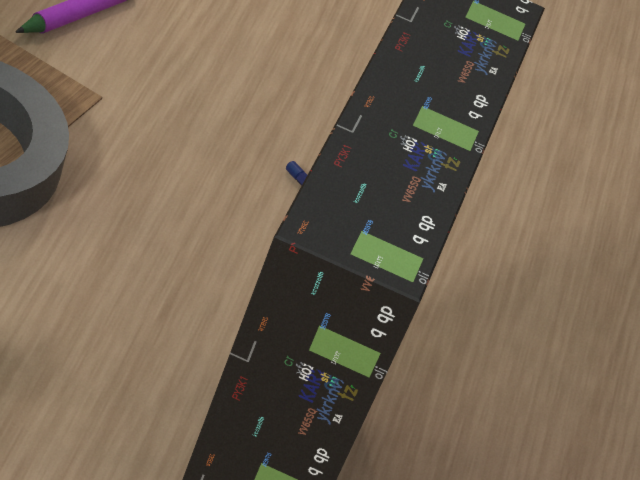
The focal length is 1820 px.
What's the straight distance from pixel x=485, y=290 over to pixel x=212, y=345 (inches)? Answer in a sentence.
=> That's roughly 7.0 inches.
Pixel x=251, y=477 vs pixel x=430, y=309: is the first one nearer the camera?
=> Yes
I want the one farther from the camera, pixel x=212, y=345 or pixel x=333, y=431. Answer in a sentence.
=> Pixel x=212, y=345 is farther.
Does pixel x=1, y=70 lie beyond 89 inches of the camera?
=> No
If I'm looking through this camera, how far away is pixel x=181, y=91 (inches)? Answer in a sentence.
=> It's 42.8 inches away.
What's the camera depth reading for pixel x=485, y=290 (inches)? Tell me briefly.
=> Looks like 40.9 inches.
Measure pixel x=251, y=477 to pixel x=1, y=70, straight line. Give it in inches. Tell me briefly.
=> About 15.6 inches, straight-line.
